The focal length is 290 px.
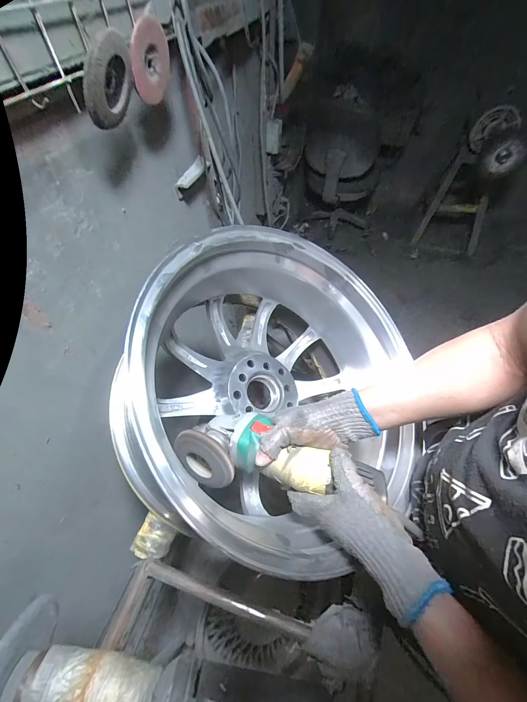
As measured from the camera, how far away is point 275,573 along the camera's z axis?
11.67 inches

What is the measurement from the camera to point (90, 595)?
2.202 ft

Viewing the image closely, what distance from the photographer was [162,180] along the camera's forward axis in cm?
59.7

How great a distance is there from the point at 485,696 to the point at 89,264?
67.2cm

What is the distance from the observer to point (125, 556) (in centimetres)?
73.9

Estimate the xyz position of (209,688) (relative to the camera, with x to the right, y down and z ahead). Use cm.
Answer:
(-5.8, 36.7, 31.7)

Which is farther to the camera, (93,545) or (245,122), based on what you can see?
(245,122)

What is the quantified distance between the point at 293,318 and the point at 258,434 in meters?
0.364

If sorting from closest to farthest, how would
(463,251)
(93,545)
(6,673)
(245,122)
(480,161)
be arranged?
1. (6,673)
2. (93,545)
3. (245,122)
4. (480,161)
5. (463,251)

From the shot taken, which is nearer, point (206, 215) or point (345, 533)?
point (345, 533)

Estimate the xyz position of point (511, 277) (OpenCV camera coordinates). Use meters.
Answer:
(1.424, -0.425, 1.672)

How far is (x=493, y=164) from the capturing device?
122.5cm

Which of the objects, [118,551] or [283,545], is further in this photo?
[118,551]

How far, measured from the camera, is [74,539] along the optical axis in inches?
23.71

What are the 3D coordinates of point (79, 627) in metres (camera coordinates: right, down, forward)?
(-0.414, 0.622, 0.655)

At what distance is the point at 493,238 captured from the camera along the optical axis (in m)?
1.653

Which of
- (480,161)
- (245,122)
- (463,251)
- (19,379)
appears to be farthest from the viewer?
(463,251)

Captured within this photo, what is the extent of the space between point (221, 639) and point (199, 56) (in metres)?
1.194

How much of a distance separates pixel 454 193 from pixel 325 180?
2.307 feet

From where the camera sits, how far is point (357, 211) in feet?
6.090

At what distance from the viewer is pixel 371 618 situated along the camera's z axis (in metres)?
0.374

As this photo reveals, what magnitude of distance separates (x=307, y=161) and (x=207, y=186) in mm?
1025

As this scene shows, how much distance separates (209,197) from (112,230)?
12.50 inches
